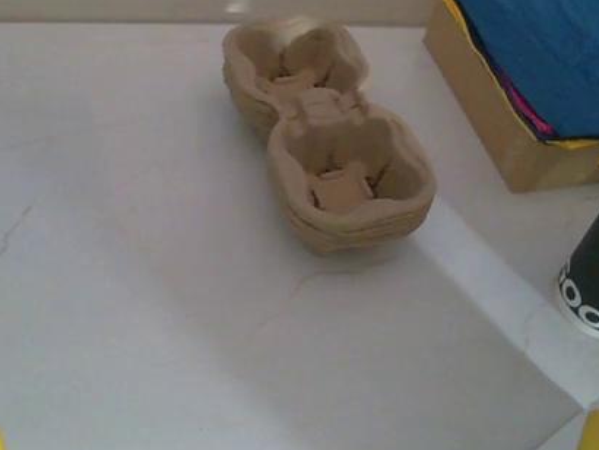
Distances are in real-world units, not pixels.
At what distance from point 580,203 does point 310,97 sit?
246 mm

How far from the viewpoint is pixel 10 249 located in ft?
1.29

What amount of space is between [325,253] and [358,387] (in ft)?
0.30

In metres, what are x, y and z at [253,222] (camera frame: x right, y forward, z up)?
(-0.035, 0.431, 0.002)

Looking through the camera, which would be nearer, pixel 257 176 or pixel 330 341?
pixel 330 341

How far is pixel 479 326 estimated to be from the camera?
40.1 cm

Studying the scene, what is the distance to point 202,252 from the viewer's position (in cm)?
41.1

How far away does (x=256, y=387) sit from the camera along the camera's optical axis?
1.168 ft

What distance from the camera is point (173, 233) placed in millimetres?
417

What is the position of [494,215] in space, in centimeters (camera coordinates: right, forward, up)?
(15.5, 46.4, 0.7)

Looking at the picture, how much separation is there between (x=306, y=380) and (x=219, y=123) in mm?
235

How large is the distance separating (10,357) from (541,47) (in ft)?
1.55

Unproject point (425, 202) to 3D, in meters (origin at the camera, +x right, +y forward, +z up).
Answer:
(0.081, 0.373, 0.014)

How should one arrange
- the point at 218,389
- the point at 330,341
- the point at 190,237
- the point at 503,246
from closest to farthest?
1. the point at 218,389
2. the point at 330,341
3. the point at 190,237
4. the point at 503,246

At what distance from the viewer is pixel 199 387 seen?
0.35 meters

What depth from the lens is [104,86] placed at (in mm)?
500

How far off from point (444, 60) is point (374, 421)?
1.159 feet

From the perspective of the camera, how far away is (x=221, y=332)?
0.38 metres

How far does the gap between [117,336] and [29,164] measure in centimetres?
16.9

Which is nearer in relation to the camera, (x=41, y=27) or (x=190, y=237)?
(x=190, y=237)

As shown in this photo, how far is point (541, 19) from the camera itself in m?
0.52

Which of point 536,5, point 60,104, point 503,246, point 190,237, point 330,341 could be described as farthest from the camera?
point 536,5
